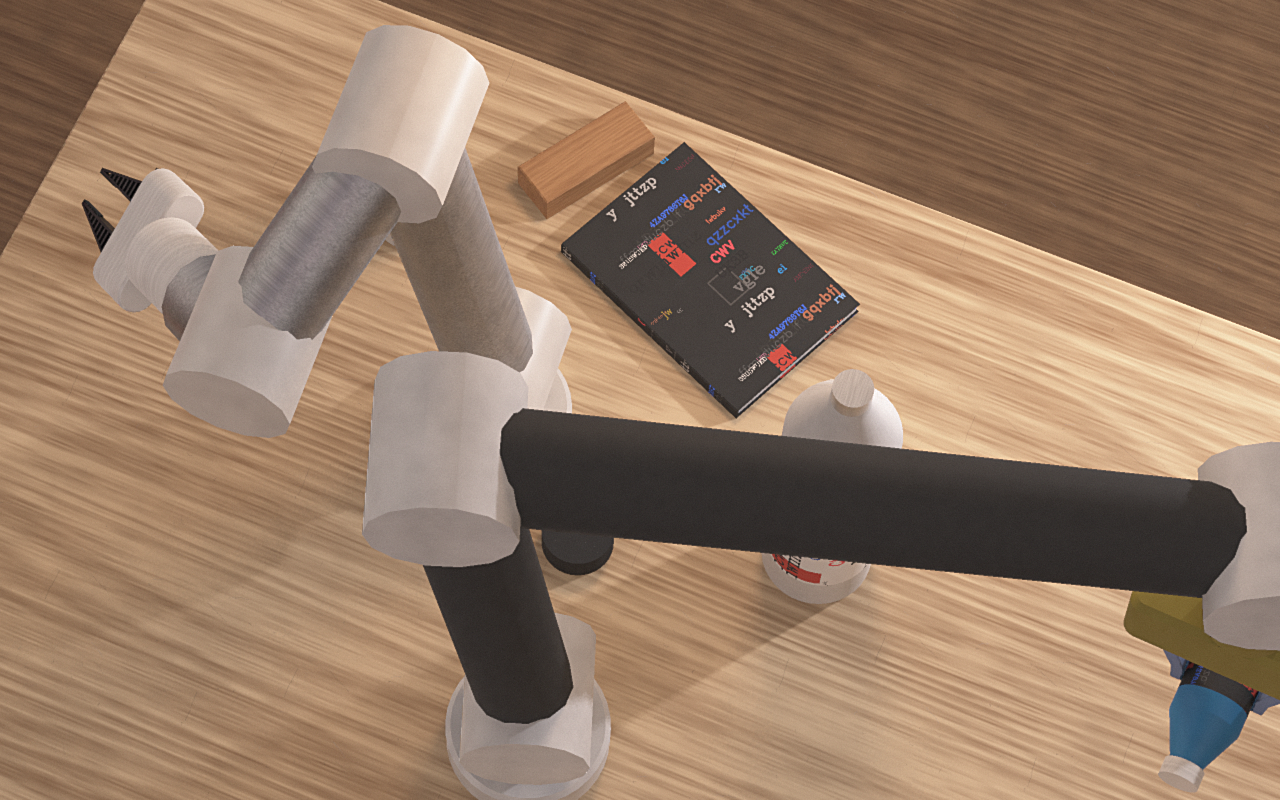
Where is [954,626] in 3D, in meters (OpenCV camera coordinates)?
(0.248, 0.179, 2.511)

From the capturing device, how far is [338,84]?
8.850ft

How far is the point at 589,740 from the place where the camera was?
7.735ft

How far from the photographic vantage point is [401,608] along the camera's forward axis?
2.502 metres

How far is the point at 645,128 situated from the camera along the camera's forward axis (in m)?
2.654

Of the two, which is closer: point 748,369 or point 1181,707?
point 1181,707

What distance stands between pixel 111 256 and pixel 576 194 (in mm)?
463

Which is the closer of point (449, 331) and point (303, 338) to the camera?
point (303, 338)

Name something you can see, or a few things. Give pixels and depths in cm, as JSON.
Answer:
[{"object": "book", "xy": [710, 279], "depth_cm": 261.6}]

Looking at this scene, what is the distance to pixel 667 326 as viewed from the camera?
2597 mm

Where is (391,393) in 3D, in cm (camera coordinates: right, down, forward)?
(-15.3, -0.4, 195.9)

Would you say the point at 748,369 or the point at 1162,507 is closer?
the point at 1162,507

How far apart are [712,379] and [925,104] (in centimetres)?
105.2

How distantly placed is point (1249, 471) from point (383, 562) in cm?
78.4

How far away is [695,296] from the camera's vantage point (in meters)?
2.609

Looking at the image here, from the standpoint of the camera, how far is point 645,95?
11.617ft

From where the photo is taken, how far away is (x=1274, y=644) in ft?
6.694

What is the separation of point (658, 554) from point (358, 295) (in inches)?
13.15
